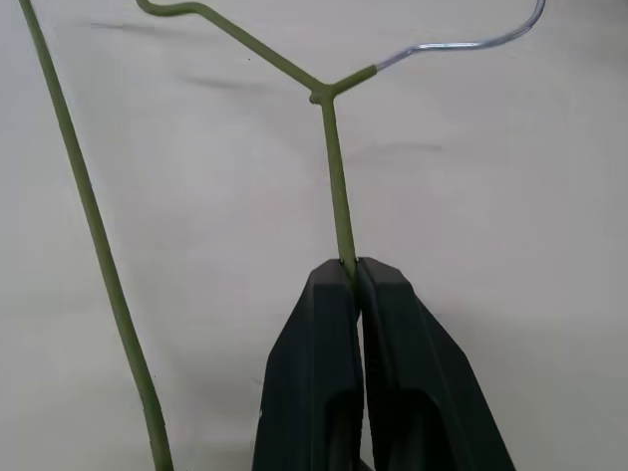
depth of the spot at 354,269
8.9cm
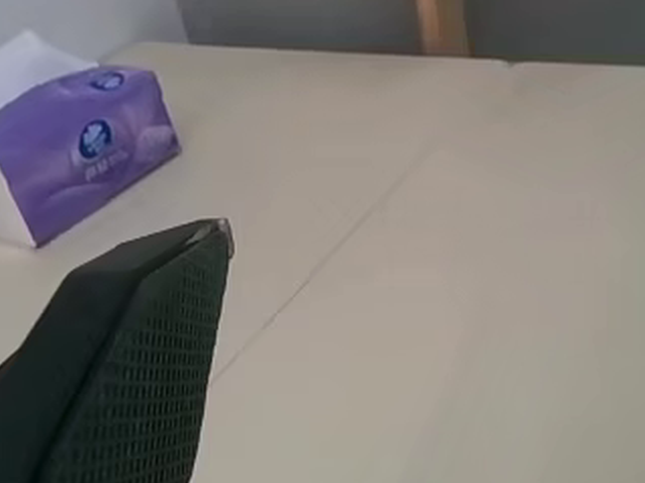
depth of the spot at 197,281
9.5cm
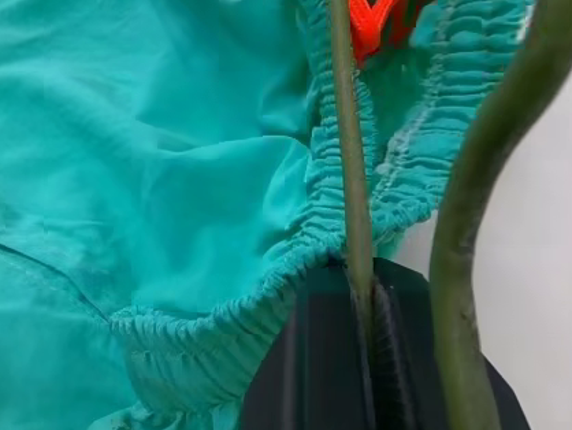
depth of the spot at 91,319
12.7cm
